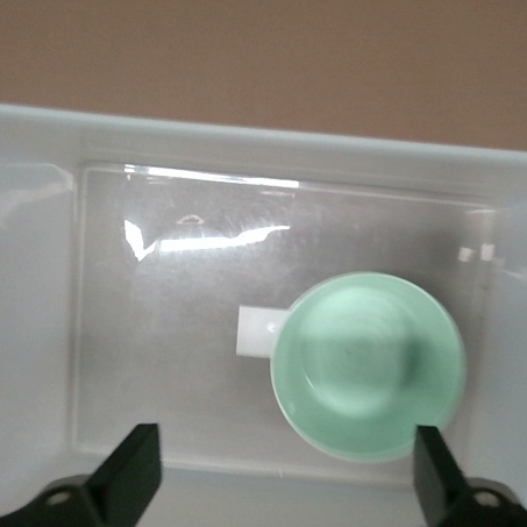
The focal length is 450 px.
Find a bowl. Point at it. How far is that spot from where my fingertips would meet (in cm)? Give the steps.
Where the fingertips would meet: pixel (287, 454), depth ~ 16.4 cm
Bowl: pixel (368, 362), depth ~ 33.0 cm
Forward = object depth - fingertip depth = 33.0 - 16.4 = 16.6 cm
Right of the fingertips ~ 4.9 cm
Down from the fingertips ~ -0.5 cm
Straight-line distance = sqrt(forward**2 + right**2 + down**2) = sqrt(16.6**2 + 4.9**2 + (-0.5)**2) = 17.3 cm
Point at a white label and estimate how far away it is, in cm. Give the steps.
Location: (253, 332)
Edge pixels: (258, 358), (263, 308)
Span in the image = sqrt((263 - 258)**2 + (358 - 308)**2) = 50 px
Actual span ~ 3.7 cm
Depth = focal length * actual span / span in the image = 450 * 3.7 / 50 = 33.3 cm
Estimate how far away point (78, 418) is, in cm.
33.4
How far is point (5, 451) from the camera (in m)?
0.280
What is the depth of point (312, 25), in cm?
30.6
